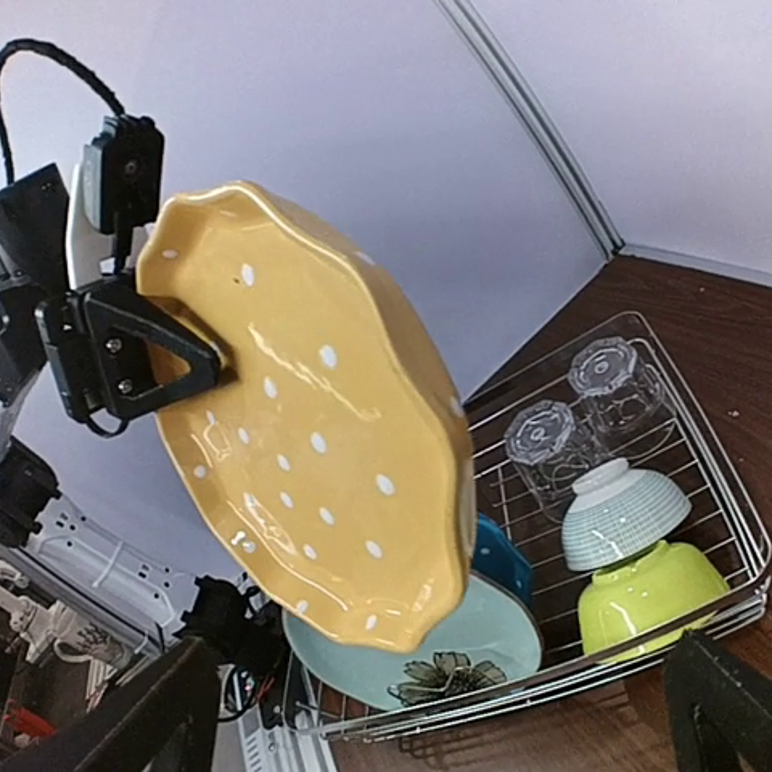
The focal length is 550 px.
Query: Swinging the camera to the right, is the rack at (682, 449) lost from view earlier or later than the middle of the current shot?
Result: later
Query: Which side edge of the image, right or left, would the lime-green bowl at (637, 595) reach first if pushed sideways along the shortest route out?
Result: right
